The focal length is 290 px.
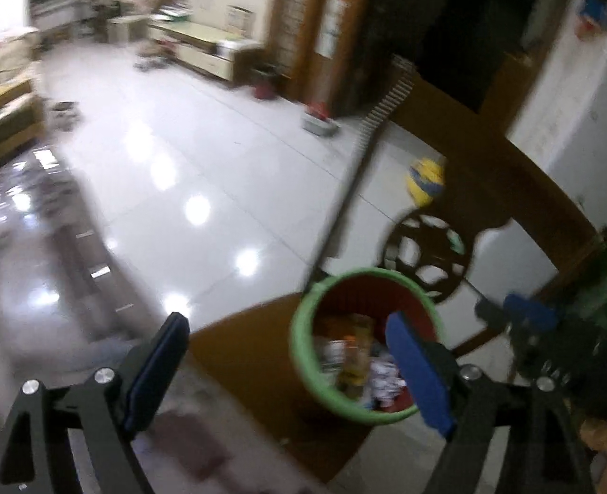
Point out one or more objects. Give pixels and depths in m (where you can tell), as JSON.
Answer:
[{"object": "white tiled floor", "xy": [178, 128], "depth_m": 1.711}, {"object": "green-rimmed bin", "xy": [305, 346], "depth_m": 0.355}, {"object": "white cabinet", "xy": [588, 100]}, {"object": "glossy patterned table", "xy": [31, 271]}, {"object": "carved round backrest", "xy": [427, 247], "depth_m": 0.456}]

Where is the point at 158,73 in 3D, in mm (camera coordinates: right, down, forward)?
(-1437, -1741, 2271)

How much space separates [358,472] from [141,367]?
1040 millimetres

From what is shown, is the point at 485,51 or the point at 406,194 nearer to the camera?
the point at 406,194

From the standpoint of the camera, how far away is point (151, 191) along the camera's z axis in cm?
133.4

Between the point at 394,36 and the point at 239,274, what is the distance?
2370mm

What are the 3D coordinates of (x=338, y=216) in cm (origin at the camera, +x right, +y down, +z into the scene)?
(6.7, -5.7, 54.8)

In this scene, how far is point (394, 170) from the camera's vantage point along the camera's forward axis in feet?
6.158

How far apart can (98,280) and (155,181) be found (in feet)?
4.293

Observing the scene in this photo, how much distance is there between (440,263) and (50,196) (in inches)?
25.14

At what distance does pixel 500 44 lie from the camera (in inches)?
82.69

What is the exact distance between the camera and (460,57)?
2515 millimetres

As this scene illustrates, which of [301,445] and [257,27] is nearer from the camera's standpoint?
[301,445]

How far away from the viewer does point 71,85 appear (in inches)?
76.90

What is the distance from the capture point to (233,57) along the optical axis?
6.527ft

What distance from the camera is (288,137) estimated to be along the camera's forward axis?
186.0 cm

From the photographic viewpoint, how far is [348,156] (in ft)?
6.102

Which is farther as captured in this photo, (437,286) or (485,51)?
(485,51)
